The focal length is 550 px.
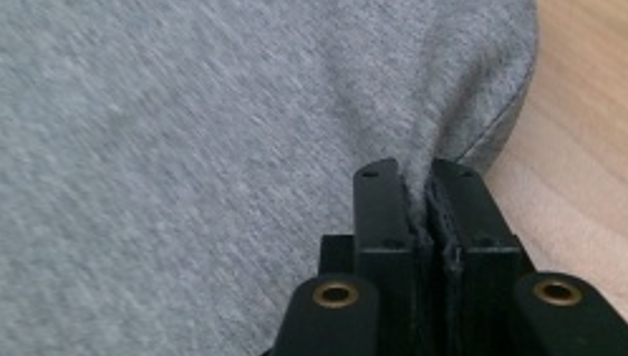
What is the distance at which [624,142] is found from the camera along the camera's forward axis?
0.420 ft

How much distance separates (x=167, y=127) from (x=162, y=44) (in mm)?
32

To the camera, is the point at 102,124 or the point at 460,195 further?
the point at 102,124

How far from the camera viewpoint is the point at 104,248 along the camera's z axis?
11.4cm

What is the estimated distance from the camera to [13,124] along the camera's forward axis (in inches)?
5.66

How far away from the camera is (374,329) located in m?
0.06

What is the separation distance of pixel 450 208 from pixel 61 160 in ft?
0.31

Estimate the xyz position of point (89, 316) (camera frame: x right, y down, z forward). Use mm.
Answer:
(-40, 25, 104)

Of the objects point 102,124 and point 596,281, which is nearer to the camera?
point 596,281

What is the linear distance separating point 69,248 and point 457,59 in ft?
0.29

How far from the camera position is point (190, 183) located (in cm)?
12.1

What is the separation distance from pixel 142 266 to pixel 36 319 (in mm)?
20

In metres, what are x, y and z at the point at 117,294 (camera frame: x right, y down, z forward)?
(-0.036, 0.022, 0.106)

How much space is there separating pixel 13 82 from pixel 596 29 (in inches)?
6.27

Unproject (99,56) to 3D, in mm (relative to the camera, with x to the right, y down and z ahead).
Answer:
(-58, -33, 154)

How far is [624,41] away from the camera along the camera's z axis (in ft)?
0.46

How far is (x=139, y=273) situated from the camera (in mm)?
108

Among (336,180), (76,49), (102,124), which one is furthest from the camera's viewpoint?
(76,49)

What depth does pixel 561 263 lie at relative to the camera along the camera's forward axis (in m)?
0.12

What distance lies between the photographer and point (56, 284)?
0.11 m

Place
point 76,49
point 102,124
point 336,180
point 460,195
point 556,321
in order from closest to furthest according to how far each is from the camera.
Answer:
point 556,321 → point 460,195 → point 336,180 → point 102,124 → point 76,49

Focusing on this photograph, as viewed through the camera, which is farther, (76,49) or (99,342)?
(76,49)
